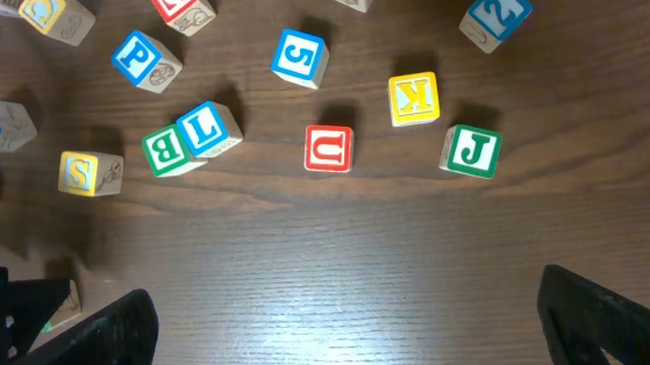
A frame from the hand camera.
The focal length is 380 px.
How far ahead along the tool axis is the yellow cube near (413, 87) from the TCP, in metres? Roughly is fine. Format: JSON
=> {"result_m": 0.17}
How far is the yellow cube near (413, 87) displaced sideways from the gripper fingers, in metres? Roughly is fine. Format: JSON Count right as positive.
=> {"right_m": 0.05}
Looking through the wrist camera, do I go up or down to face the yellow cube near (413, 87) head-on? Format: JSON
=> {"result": "up"}
